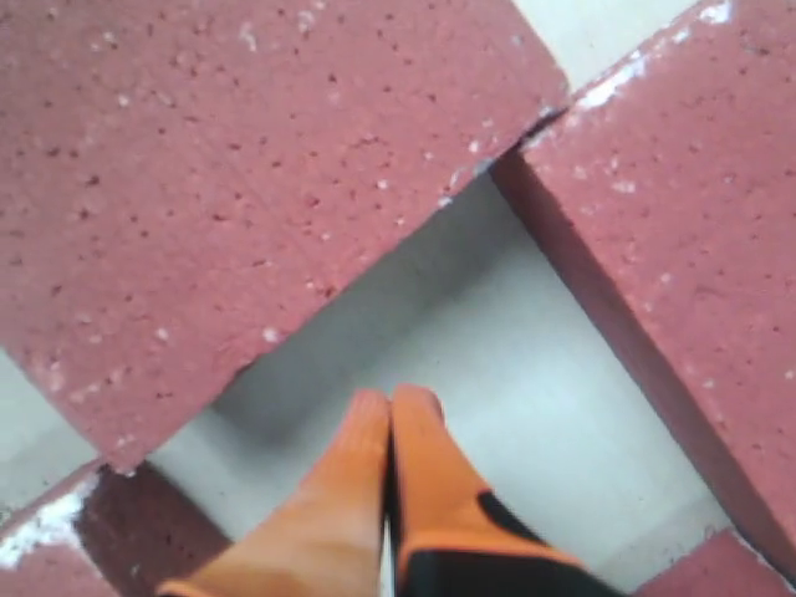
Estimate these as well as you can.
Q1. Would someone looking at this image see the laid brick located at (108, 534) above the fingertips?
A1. no

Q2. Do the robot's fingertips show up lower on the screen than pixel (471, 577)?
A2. no

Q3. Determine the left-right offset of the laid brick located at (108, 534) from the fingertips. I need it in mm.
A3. 64 mm to the left

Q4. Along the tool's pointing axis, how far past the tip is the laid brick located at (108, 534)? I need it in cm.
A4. roughly 0.8 cm

